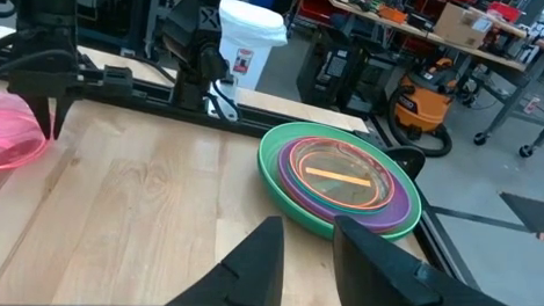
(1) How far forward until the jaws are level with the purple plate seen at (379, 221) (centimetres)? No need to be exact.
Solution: 33 centimetres.
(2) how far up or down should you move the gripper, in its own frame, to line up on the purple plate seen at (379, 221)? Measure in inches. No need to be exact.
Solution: Down 7 inches.
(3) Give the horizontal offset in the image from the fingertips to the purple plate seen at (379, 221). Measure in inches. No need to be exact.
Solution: Right 5 inches.
